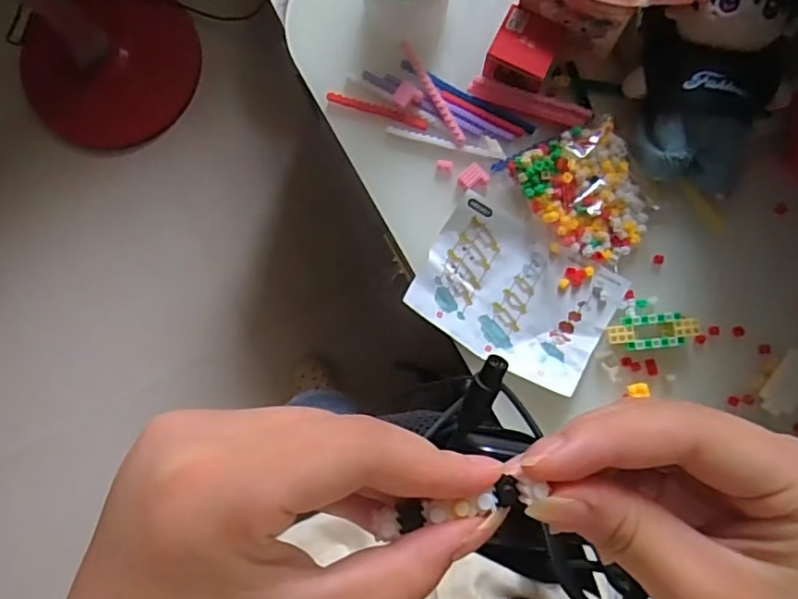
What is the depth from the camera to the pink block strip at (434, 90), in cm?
50.9
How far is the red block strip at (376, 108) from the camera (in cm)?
51.7
